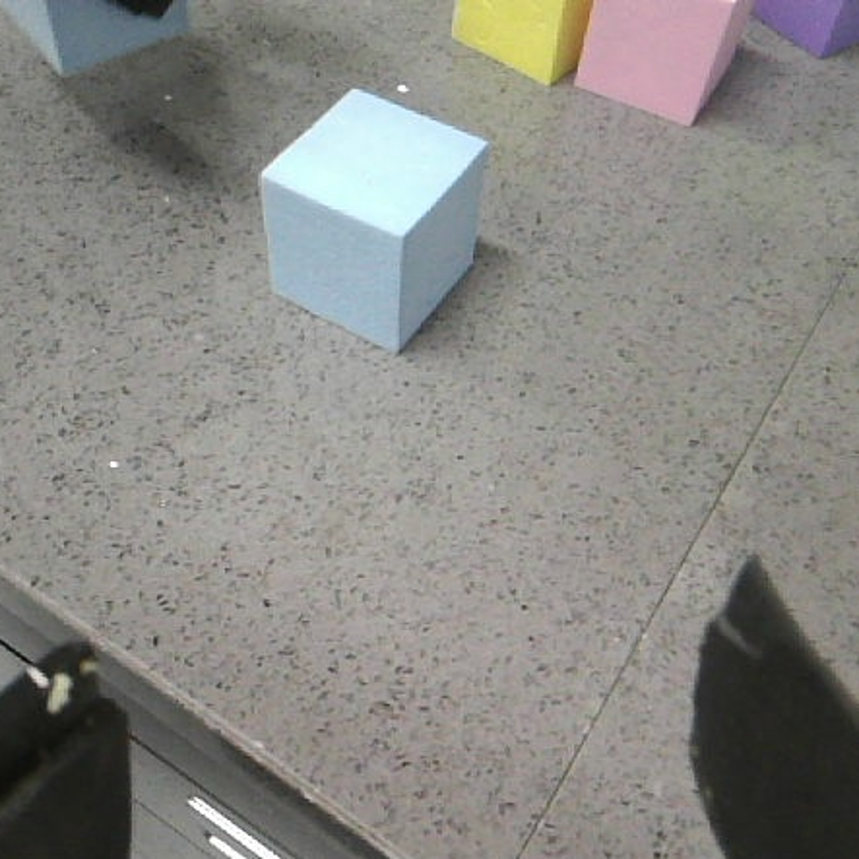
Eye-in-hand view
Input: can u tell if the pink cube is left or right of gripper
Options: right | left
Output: right
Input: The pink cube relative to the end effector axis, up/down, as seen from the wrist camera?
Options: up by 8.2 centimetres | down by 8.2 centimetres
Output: up by 8.2 centimetres
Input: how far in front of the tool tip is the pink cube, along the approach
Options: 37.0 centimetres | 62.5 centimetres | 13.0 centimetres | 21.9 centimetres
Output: 37.0 centimetres
